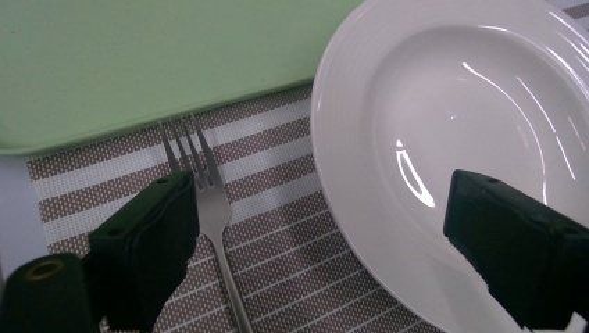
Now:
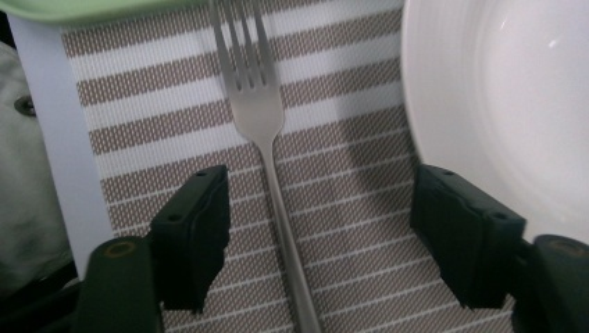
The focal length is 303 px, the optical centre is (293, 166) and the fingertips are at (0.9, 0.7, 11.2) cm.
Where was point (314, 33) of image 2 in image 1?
[249, 139]
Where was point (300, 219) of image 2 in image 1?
[254, 300]
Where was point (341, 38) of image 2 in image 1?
[271, 140]
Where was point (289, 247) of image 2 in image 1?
[245, 329]
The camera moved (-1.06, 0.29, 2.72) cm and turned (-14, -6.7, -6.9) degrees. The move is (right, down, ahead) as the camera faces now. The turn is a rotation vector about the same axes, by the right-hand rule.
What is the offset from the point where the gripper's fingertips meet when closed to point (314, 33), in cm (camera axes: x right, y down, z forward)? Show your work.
In image 1: (249, 139)
Lens distortion: small
Corrected for the turn = (249, 139) rotated by (14, 6.7, 6.9) degrees = (292, 59)
Shift in y = 59 - 33 = 26 px
Pixels from centre = 59 - 166 = -107 px
Depth = (focal length * move down - pixels from centre * move ahead) / shift = (303 * 0.29 - (-107) * 2.72) / 26 = (87.87 - (-291.04)) / 26 = 378.91 / 26 = 14.6 cm
Right of the camera = (x - centre x) * depth / focal length = (314 - 293) * 14.6 / 303 = 1.0 cm
Down from the camera = (y - centre y) * depth / focal length = (33 - 166) * 14.6 / 303 = -6.4 cm
Offset = (right, down, depth) - fingertips = (1.0, -6.4, 14.6) - (0.9, 0.7, 11.2) = (0.1, -7.1, 3.4) cm
Between the fingers? no
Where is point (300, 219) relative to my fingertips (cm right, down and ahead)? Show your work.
In image 1: (254, 300)
Lens distortion: small
Corrected for the turn = (254, 300) rotated by (14, 6.7, 6.9) degrees = (281, 215)
Shift in x = 281 - 300 = -19 px
Pixels from centre = 281 - 293 = -12 px
Depth = (focal length * move right - pixels from centre * move ahead) / shift = (303 * (-1.06) - (-12) * 2.72) / (-19) = (-321.18 - (-32.64)) / (-19) = -288.54 / (-19) = 15.2 cm
Right of the camera = (x - centre x) * depth / focal length = (300 - 293) * 15.2 / 303 = 0.4 cm
Down from the camera = (y - centre y) * depth / focal length = (219 - 166) * 15.2 / 303 = 2.7 cm
Offset = (right, down, depth) - fingertips = (0.4, 2.7, 15.2) - (0.9, 0.7, 11.2) = (-0.5, 2.0, 4.0) cm
Between the fingers? no
